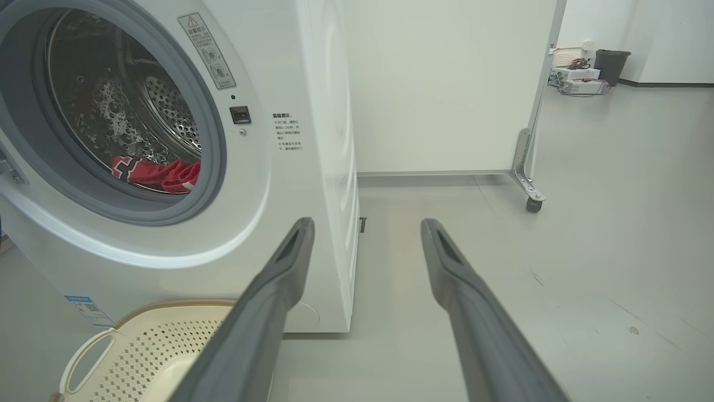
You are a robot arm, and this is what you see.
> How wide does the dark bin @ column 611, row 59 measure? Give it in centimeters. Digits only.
21.8
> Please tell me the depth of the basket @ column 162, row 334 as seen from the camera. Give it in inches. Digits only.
19.5
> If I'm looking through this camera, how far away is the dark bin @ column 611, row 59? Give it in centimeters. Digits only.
194.2
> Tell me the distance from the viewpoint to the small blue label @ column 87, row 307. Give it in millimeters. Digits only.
522
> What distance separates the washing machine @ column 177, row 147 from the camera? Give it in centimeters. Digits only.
65.2
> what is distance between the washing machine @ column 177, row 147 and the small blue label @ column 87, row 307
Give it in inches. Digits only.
15.3
